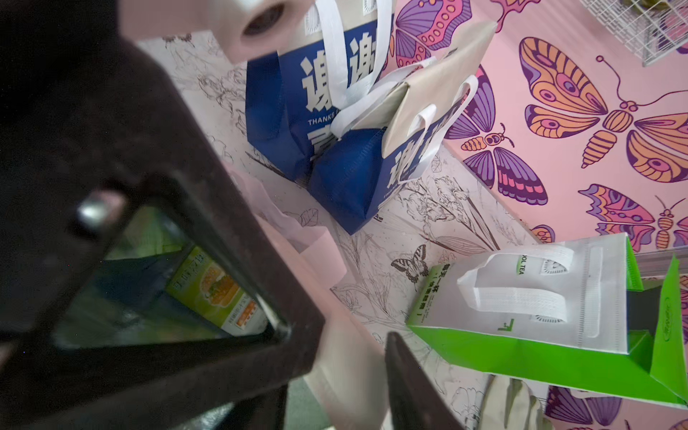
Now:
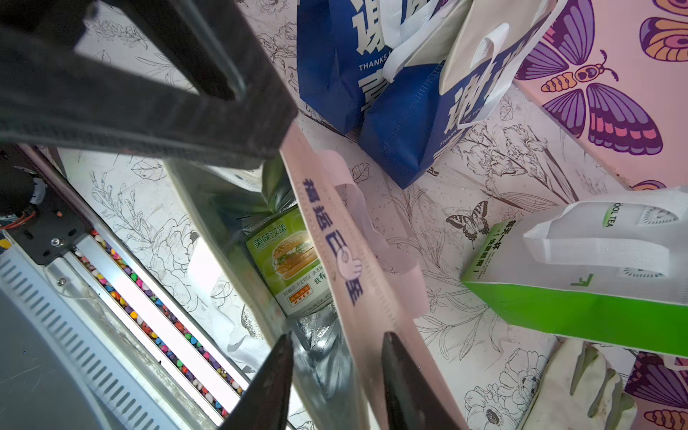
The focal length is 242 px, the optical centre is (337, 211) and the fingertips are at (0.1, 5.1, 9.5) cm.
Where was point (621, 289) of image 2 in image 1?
[535, 334]
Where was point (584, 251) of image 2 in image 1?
[505, 299]
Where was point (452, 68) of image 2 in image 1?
[392, 137]
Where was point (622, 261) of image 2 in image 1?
[534, 309]
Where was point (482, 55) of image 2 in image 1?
[416, 127]
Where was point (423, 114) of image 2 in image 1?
[368, 170]
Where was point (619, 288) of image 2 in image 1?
[533, 333]
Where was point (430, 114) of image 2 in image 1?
[374, 171]
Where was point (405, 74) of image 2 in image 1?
[351, 135]
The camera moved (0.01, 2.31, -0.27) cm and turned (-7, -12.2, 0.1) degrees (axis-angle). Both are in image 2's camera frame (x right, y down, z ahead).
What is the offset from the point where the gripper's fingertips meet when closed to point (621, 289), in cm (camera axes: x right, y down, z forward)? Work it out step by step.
Match in image 1: (535, 334)
Lens distortion: small, but non-square pixels can throw off triangulation
Depth by eye: about 20.5 cm
Right of the camera: about 24.1 cm
Down from the camera: about 6.2 cm
From the fingertips = (right, down, depth) - fingertips = (24.1, 6.2, 20.5) - (0.1, 5.1, 9.5) = (24.0, 1.1, 11.0) cm
If I closed now, would that point be between the fingertips? no
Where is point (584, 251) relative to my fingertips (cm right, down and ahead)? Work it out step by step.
Match in image 1: (505, 299)
Lens distortion: small, but non-square pixels can throw off triangulation
Depth by eye: about 22.3 cm
Right of the camera: about 22.8 cm
Down from the camera: about 3.4 cm
From the fingertips = (right, down, depth) - fingertips = (22.8, 3.4, 22.3) - (0.1, 5.1, 9.5) = (22.7, -1.7, 12.8) cm
If I closed now, would that point be between the fingertips? no
